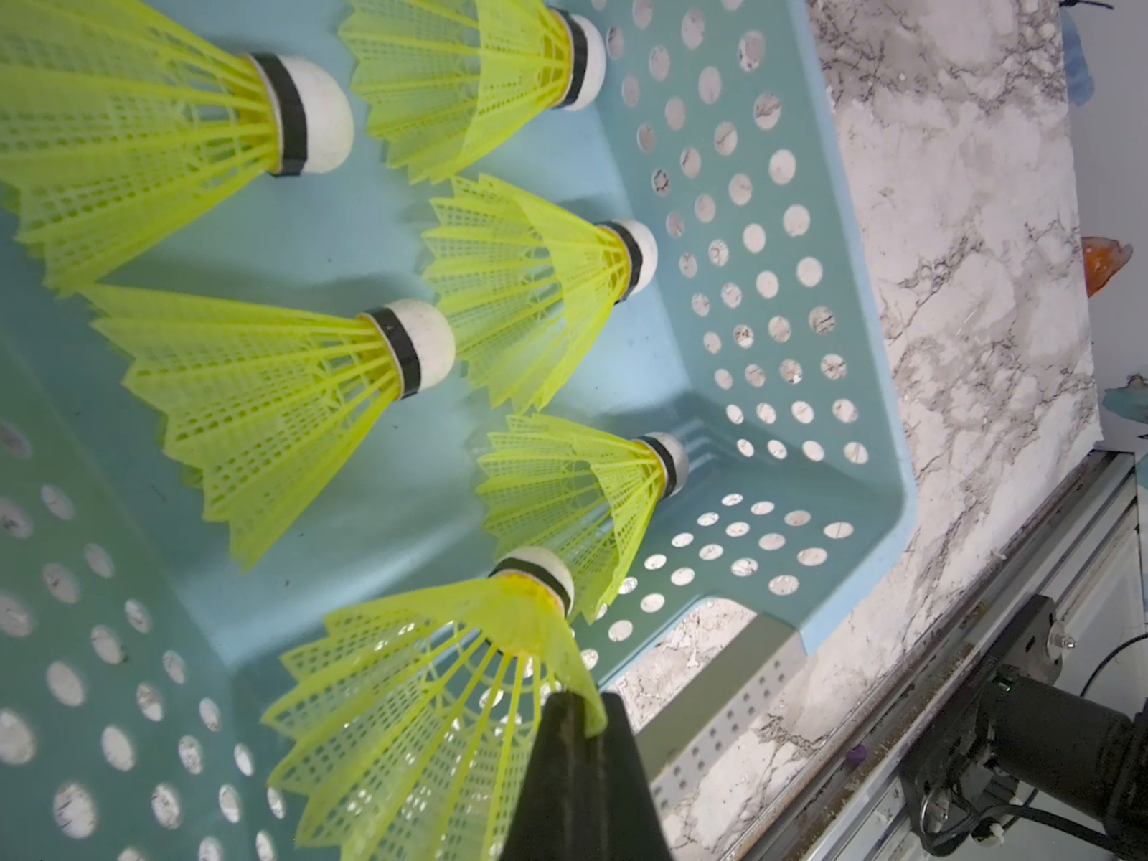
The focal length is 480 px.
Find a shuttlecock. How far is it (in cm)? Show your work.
Pixel: (532, 273)
Opposite edges: (426, 270), (604, 325)
Span in pixels = sqrt((604 - 426)**2 + (325 - 270)**2) = 186 px
Real span ~ 6.2 cm
Depth = focal length * real span / span in pixels = 480 * 6.2 / 186 = 16.0 cm
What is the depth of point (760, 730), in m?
0.251
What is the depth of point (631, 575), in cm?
18.3
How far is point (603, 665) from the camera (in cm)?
15.1
